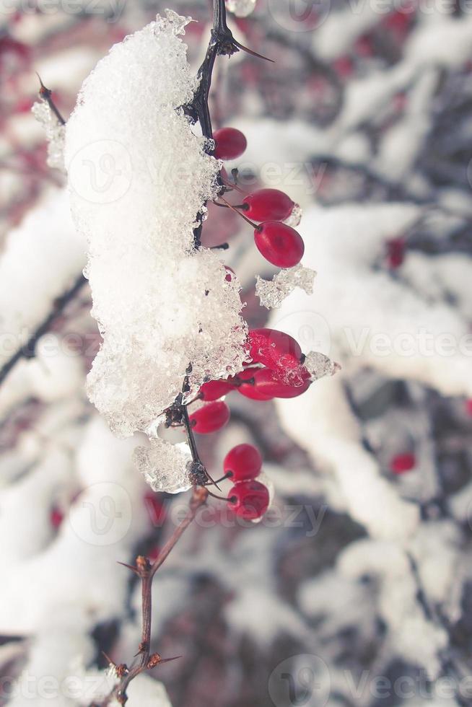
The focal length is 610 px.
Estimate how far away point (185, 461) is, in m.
0.107
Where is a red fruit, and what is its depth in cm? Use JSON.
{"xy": [278, 386], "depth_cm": 10.6}
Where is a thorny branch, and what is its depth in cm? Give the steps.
Location: (177, 409)
Opposite edges: (122, 702), (223, 0)
Apparent size = √((223 − 122)² + (702 − 0)²) = 709 px
Physical size ≈ 12.2 cm
Distance from the camera = focal length × physical size ÷ apparent size = 610 × 12.2 ÷ 709 = 10.5 cm
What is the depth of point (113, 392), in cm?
9.7
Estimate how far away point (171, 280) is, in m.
0.098
